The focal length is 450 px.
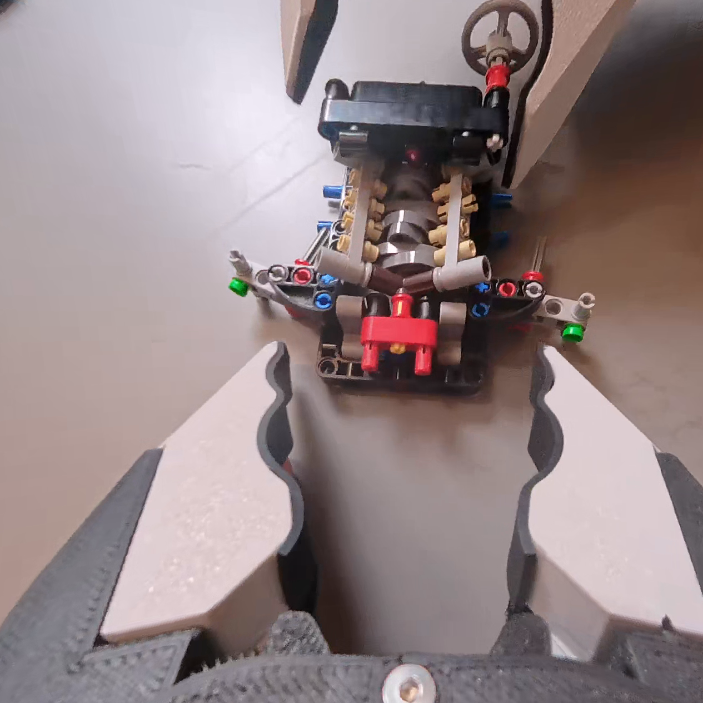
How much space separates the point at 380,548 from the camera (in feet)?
0.46

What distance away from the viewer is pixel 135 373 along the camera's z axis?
0.571ft

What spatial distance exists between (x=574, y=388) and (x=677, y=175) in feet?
0.41

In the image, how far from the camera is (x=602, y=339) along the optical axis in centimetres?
15.0

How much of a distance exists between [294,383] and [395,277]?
5.5 centimetres

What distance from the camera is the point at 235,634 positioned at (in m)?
0.06

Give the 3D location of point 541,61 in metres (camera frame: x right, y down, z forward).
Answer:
(0.055, -0.081, 0.126)

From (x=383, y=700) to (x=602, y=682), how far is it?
25 millimetres

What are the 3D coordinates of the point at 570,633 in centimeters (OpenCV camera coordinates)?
(3.3, 4.3, 6.0)

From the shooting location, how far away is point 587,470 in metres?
0.08

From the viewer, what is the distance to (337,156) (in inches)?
5.73

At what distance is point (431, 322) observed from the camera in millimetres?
131

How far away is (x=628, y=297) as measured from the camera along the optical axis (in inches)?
6.04

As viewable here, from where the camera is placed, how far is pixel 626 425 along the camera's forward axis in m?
0.09

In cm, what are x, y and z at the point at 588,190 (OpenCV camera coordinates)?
(9.5, -6.2, 17.0)
